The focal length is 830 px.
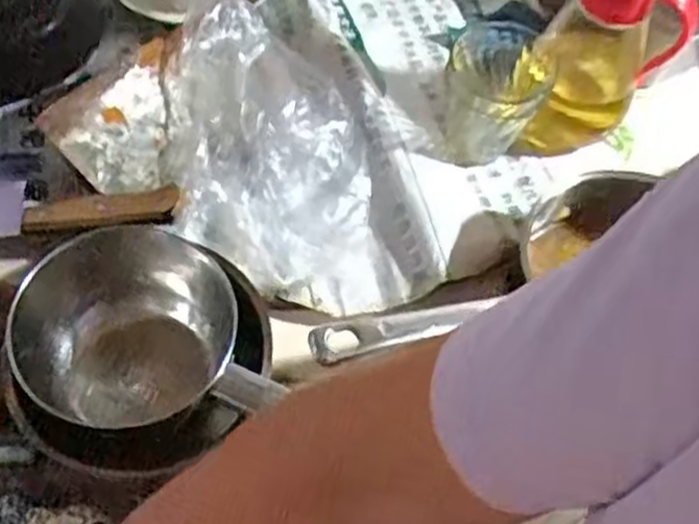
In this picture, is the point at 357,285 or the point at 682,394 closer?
the point at 682,394

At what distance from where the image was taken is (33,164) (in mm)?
659

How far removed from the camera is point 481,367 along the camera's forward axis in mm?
249

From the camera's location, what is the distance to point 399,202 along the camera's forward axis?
641 mm

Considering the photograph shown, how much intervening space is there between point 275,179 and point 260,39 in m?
0.137

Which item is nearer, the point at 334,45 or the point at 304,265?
the point at 304,265

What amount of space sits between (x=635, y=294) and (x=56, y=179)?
52.8cm

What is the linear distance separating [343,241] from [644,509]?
421mm

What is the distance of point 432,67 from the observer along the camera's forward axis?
769 millimetres

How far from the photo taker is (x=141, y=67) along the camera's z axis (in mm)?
662

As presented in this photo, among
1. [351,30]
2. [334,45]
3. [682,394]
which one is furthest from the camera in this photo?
[351,30]

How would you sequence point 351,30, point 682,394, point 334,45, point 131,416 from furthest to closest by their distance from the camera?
1. point 351,30
2. point 334,45
3. point 131,416
4. point 682,394

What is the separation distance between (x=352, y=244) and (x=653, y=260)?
1.407ft

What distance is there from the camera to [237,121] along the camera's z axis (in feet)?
2.177

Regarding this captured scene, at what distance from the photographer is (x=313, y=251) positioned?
617 millimetres

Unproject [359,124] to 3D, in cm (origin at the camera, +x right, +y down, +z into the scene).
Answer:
(0.8, -11.2, 67.9)

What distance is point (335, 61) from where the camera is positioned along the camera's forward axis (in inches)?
27.86

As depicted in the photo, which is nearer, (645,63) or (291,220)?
(291,220)

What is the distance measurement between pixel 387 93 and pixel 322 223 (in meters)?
0.161

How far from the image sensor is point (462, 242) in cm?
65.9

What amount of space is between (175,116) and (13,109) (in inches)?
5.61

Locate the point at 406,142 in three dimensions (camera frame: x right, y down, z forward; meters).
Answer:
(0.046, -0.098, 0.685)

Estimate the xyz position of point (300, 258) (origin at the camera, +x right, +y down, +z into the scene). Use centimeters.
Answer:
(-3.6, -0.2, 61.4)
